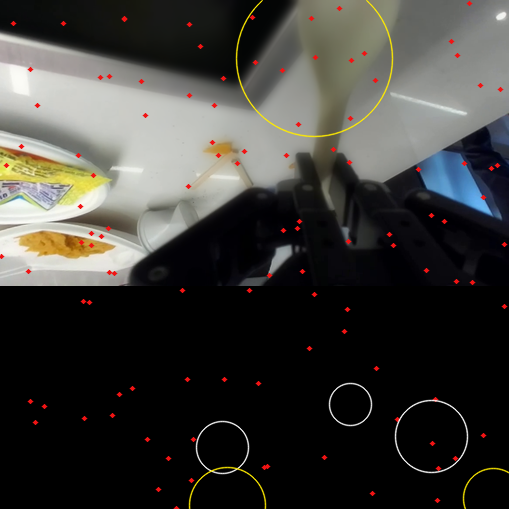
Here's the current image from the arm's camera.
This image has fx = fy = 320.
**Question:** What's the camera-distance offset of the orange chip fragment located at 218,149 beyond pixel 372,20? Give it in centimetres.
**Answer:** 11.2

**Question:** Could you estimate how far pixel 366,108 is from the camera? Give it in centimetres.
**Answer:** 22.1

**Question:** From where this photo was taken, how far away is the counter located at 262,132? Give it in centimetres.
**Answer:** 23.2

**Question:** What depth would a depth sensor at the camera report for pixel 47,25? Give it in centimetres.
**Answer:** 14.0

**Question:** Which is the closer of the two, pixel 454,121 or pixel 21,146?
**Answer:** pixel 21,146

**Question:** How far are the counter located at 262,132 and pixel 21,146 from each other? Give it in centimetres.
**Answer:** 14.5

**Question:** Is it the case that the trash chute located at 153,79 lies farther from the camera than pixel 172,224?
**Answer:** no

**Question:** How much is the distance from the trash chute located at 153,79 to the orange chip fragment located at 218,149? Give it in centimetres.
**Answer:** 8.6

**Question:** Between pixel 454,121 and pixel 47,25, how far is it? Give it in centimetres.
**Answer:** 27.6

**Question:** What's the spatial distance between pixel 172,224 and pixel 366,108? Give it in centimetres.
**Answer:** 20.3

